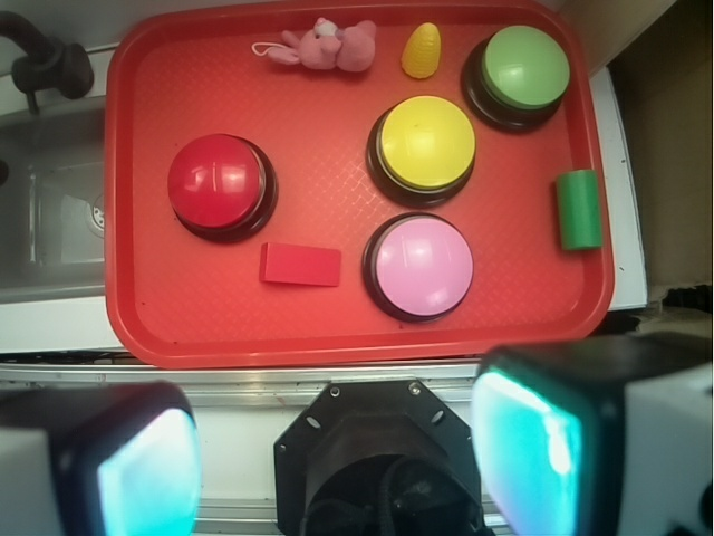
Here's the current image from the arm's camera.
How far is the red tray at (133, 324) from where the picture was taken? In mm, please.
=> 300
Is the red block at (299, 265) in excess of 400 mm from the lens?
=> no
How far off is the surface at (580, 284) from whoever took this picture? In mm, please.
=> 308
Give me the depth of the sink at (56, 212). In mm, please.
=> 317
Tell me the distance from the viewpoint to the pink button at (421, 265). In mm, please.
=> 282
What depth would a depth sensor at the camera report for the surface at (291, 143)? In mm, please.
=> 316
